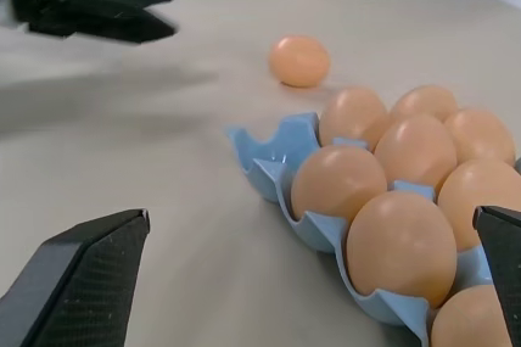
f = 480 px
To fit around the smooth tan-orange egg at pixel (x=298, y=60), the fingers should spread 4.9 cm.
